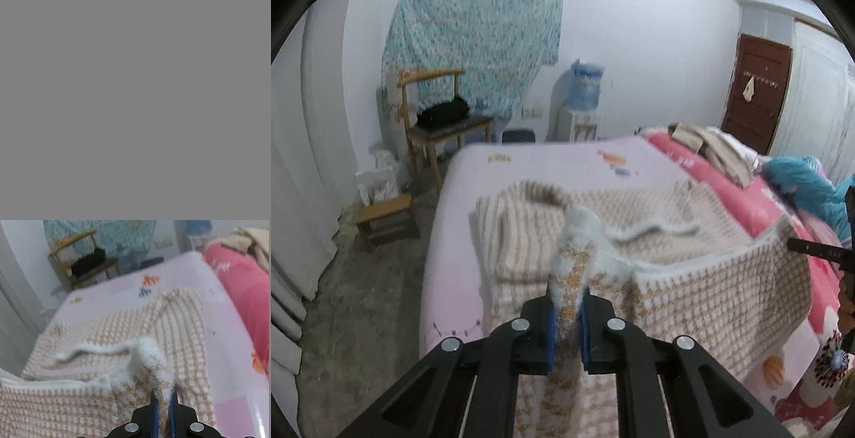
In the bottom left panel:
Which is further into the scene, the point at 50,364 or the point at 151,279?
point at 151,279
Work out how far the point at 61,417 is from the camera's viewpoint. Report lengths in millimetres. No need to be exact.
153
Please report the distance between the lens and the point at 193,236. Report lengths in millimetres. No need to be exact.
1305
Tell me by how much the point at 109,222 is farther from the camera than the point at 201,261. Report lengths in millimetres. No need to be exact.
1005
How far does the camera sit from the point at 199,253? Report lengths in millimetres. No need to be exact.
523
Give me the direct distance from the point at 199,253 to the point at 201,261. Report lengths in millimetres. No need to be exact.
78
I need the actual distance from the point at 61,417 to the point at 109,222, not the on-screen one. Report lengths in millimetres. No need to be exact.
1763
